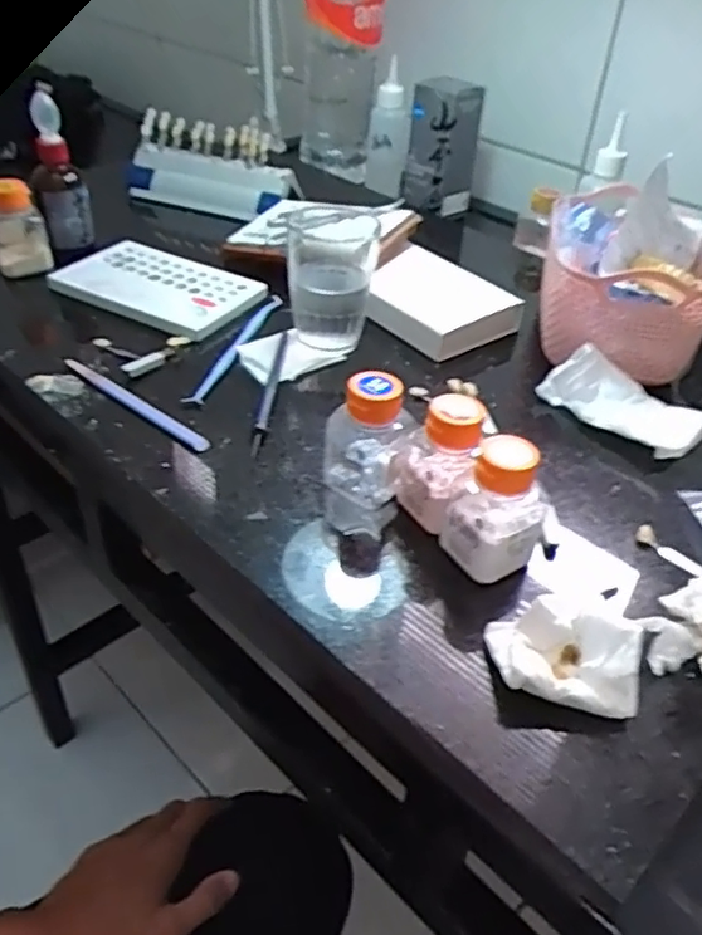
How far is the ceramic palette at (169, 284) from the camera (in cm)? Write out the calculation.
Edge pixels: (47, 276), (267, 295)
Actual span ≈ 18.6 cm
Span in the image = √((267 − 47)² + (295 − 276)²) = 221 px
Focal length ≈ 750 px
Distance = focal length × actual span ÷ span in the image = 750 × 18.6 ÷ 221 = 63.1 cm
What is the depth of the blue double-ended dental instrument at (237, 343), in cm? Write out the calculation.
Edge pixels: (278, 296), (189, 405)
Actual span ≈ 10.6 cm
Span in the image = √((278 − 189)² + (405 − 296)²) = 141 px
Distance = focal length × actual span ÷ span in the image = 750 × 10.6 ÷ 141 = 56.4 cm
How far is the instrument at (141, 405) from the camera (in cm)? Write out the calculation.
Edge pixels: (65, 359), (207, 450)
Actual span ≈ 11.4 cm
Span in the image = √((207 − 65)² + (450 − 359)²) = 169 px
Distance = focal length × actual span ÷ span in the image = 750 × 11.4 ÷ 169 = 50.6 cm
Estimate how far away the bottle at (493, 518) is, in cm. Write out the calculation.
Edge pixels: (535, 445), (469, 577)
Actual span ≈ 7.6 cm
Span in the image = √((535 − 469)² + (577 − 445)²) = 148 px
Distance = focal length × actual span ÷ span in the image = 750 × 7.6 ÷ 148 = 38.5 cm
